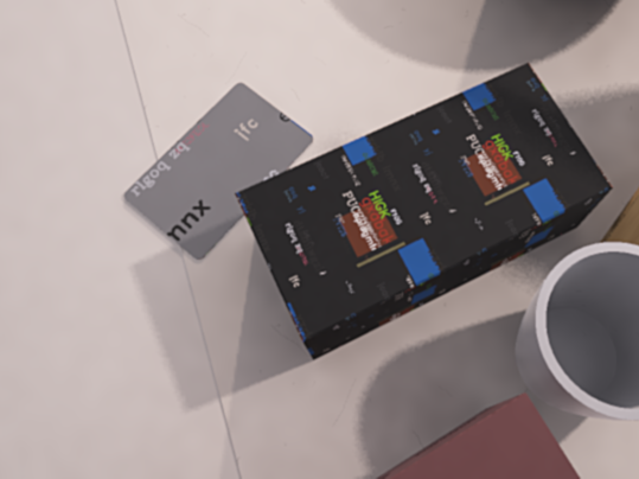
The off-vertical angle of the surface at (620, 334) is 8°.
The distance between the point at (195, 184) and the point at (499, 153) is 6 inches.
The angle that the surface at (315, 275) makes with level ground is 0°.
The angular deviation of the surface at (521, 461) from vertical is 90°.
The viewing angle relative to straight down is 18°.
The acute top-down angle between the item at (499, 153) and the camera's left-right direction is 25°.
